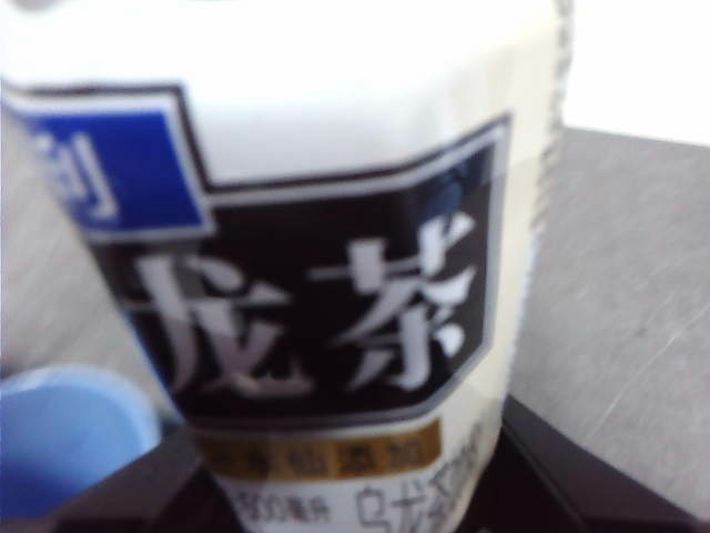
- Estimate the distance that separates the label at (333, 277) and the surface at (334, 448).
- 26 mm
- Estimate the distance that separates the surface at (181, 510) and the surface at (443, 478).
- 39 mm
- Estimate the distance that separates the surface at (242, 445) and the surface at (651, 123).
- 570 mm
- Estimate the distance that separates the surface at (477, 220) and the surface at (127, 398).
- 160 mm
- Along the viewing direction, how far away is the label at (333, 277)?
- 57 mm
